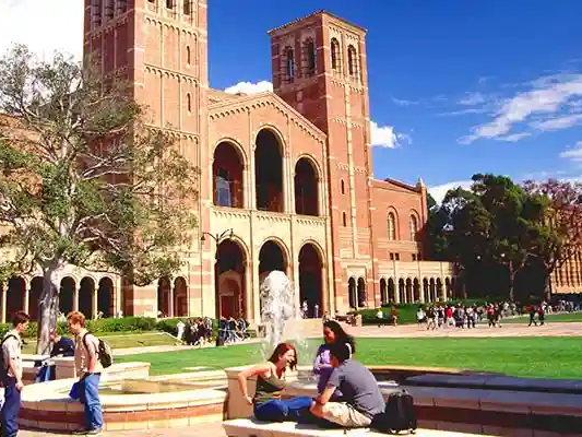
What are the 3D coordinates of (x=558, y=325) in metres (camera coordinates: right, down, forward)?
(14.33, 5.71, 34.46)

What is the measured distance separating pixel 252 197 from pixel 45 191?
25745 millimetres

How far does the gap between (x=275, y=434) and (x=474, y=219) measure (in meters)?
58.8

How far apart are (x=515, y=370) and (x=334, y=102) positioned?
142 feet

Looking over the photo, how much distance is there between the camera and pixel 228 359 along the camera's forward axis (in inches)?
769

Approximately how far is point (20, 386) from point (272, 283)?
36690mm

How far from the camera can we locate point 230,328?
107 feet

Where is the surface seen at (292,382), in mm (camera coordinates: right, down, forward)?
(12, 2107, 8144)

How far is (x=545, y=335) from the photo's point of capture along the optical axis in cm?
2516

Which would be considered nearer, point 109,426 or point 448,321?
point 109,426

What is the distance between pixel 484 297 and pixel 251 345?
41294mm

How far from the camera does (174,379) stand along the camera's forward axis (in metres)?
12.9

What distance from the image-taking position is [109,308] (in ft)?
127

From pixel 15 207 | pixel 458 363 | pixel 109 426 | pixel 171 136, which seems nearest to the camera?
pixel 109 426

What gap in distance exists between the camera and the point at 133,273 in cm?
2297

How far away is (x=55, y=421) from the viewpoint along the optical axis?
28.2ft

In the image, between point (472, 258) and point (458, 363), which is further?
point (472, 258)

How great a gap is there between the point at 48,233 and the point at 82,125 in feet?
13.7

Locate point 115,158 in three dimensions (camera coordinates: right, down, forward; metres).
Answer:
(-6.31, -2.14, 22.59)

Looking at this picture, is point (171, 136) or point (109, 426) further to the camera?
point (171, 136)

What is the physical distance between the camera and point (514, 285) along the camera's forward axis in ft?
224

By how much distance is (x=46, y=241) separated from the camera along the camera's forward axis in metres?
19.9

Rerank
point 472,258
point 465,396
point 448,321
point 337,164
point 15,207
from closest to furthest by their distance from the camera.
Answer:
point 465,396 < point 15,207 < point 448,321 < point 337,164 < point 472,258
